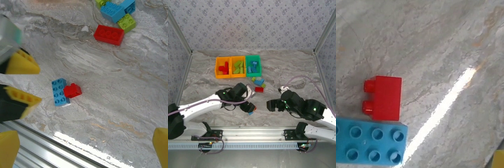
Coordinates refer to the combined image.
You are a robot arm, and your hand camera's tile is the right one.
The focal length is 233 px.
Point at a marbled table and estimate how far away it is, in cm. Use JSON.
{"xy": [480, 22], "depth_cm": 22.7}
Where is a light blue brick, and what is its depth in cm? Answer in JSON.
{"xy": [363, 139], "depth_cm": 17.1}
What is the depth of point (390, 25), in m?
0.20
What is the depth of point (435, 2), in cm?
21.5
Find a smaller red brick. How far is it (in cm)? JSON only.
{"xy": [383, 97], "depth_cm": 16.5}
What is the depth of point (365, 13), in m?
0.20
